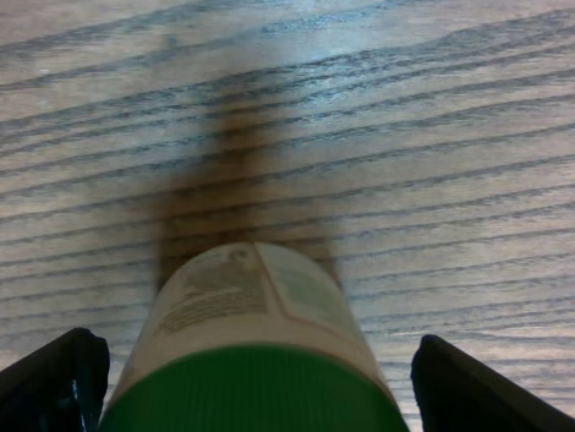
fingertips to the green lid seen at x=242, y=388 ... 25 millimetres
